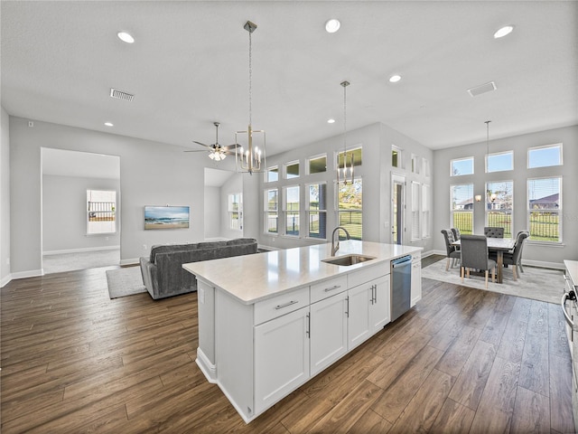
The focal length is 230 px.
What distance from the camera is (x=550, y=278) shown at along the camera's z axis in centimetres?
483

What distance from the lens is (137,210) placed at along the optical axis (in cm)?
660

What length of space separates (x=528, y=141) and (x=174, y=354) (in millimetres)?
9037

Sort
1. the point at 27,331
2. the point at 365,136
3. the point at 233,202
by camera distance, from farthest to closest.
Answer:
the point at 233,202 > the point at 365,136 > the point at 27,331

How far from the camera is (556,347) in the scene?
2.42 meters

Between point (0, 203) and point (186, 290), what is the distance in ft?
12.9

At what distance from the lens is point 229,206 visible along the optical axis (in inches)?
454

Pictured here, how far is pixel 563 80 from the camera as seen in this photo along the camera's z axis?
3.58m

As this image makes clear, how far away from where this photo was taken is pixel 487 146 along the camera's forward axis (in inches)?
268

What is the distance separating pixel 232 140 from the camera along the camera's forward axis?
681cm

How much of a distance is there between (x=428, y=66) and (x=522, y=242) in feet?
12.8

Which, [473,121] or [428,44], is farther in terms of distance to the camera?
[473,121]

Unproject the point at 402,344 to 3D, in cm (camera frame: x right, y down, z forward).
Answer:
(123, 138, 252)

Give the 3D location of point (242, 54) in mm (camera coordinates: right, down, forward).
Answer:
(-599, -2089, 2998)

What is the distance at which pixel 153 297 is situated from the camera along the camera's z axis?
371 centimetres

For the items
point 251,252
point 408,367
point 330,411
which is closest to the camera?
point 330,411

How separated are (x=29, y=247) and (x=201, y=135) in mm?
4560

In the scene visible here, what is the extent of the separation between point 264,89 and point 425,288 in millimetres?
4525

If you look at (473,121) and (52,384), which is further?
(473,121)

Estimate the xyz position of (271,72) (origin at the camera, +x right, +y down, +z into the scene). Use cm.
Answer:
(-26, -211, 340)

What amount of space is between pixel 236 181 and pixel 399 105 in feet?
26.2

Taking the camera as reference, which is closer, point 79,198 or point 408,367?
point 408,367

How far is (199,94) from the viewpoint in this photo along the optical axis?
4.07 metres
